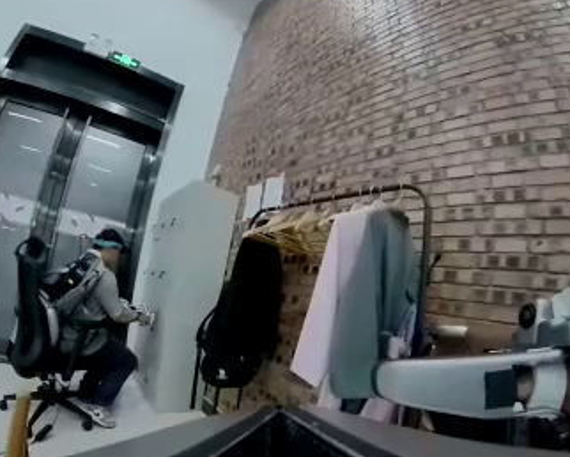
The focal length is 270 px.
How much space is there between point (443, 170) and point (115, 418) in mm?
2448

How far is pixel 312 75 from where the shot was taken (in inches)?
80.80

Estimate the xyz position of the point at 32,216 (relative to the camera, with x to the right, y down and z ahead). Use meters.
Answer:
(-2.436, -0.219, 2.040)

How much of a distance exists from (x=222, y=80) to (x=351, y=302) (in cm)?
370.2

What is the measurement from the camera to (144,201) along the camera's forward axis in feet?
9.081

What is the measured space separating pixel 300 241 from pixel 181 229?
42.44 inches

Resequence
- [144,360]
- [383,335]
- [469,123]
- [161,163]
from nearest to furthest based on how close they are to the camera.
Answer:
1. [383,335]
2. [469,123]
3. [144,360]
4. [161,163]

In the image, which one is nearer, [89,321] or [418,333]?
[418,333]

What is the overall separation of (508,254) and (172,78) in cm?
357.1

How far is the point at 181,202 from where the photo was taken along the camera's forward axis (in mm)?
2209

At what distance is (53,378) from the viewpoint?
126.1cm

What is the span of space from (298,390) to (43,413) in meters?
1.684

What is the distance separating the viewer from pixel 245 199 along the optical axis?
225.7 cm

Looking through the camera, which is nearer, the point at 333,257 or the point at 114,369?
the point at 333,257

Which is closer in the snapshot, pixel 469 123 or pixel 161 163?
pixel 469 123

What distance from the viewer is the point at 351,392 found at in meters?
0.583

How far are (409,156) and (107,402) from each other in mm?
2382

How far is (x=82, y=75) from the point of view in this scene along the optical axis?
7.763 feet

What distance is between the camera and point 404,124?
1.302 metres

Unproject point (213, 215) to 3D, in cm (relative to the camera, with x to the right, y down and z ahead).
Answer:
(-57.9, -11.7, 215.2)

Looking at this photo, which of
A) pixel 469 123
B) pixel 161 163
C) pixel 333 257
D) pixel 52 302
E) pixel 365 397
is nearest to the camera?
pixel 365 397

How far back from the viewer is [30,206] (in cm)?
203.5

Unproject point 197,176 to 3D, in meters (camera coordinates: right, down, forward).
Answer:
(-1.034, -0.643, 3.138)
